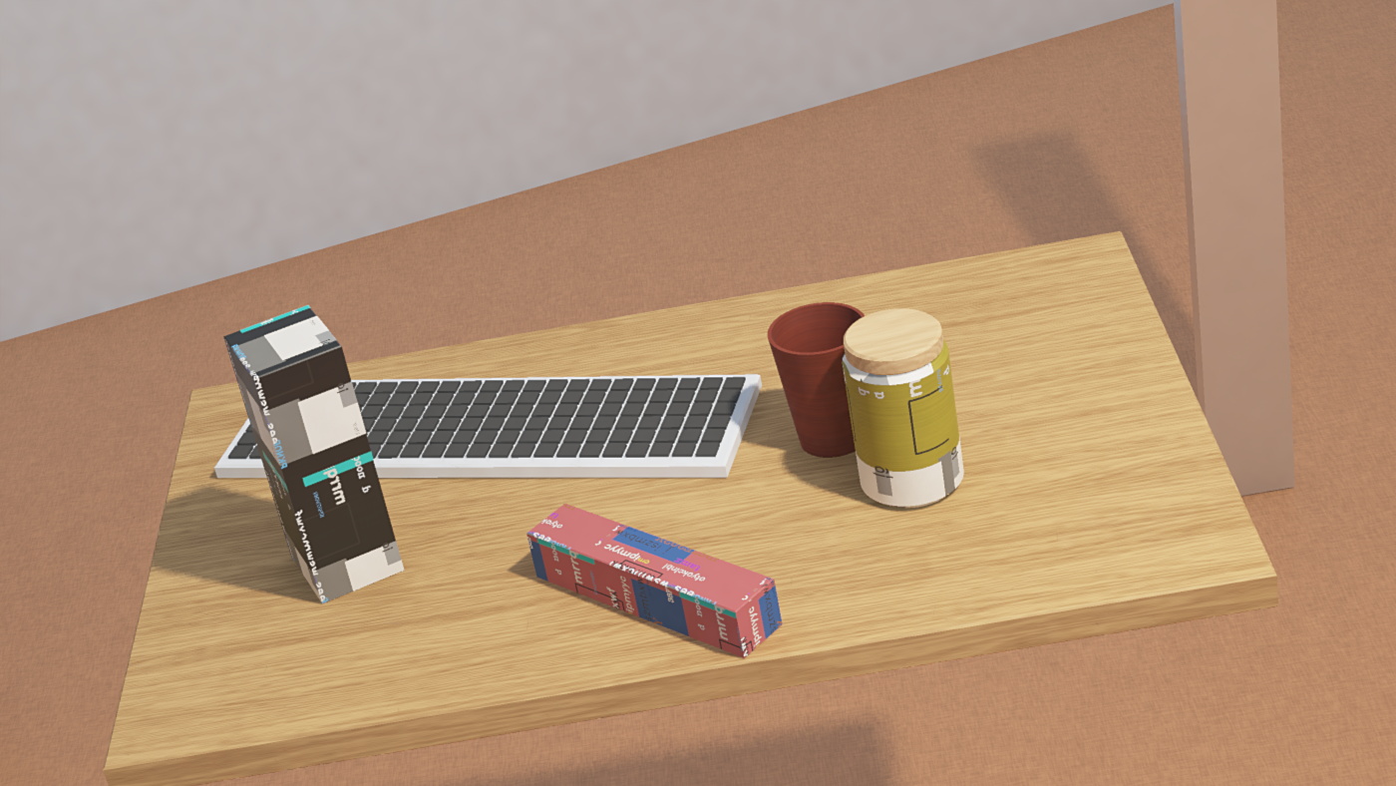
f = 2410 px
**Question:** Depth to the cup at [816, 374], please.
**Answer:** 1.81 m

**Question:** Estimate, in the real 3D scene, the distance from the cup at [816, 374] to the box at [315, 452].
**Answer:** 0.38 m

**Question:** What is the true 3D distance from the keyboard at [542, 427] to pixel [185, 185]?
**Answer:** 2.52 m

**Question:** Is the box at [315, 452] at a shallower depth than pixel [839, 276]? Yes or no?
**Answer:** Yes

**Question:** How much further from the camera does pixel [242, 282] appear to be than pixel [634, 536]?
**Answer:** 2.63 m

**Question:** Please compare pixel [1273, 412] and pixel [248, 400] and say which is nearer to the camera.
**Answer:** Pixel [248, 400]

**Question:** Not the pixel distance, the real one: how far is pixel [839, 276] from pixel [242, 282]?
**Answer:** 1.11 m

